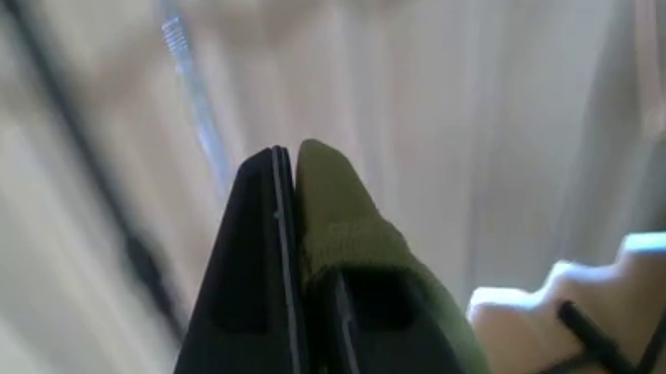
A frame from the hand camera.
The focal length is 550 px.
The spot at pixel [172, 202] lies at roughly 78 cm from the camera.
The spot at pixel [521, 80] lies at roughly 89 cm from the camera.
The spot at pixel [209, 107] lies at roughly 67 cm from the camera.
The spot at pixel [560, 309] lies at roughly 128 cm from the camera.
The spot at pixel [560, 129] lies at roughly 98 cm from the camera.
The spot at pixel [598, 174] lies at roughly 111 cm from the camera.
